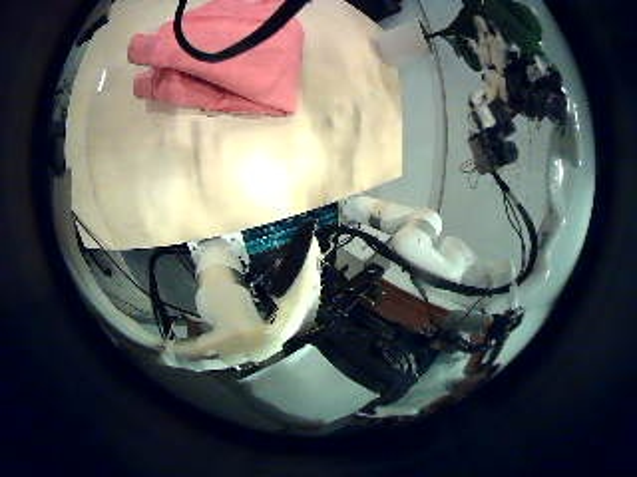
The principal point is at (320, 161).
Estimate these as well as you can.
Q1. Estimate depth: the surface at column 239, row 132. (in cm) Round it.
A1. About 28 cm

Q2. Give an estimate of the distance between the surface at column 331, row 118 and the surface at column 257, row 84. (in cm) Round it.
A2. About 23 cm

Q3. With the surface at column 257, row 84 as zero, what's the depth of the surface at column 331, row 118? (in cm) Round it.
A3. About 19 cm

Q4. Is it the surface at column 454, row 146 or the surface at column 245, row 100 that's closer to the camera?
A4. The surface at column 245, row 100

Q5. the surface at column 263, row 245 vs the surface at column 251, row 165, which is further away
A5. The surface at column 263, row 245

